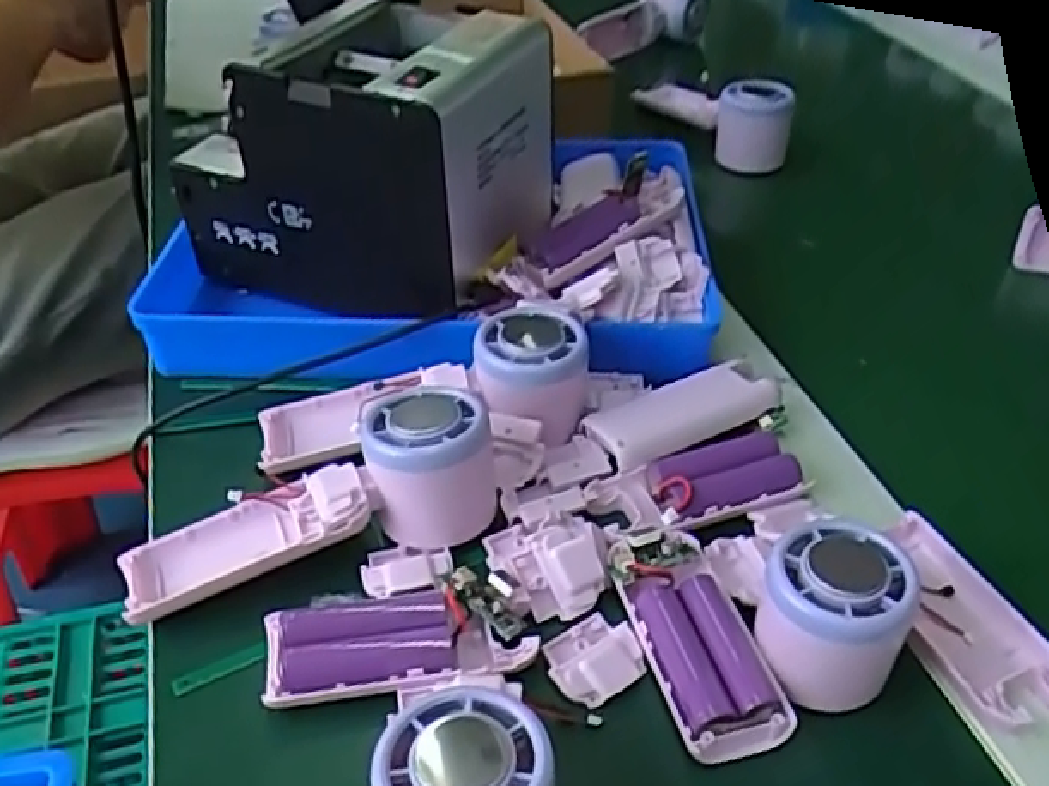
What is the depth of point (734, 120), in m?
0.747
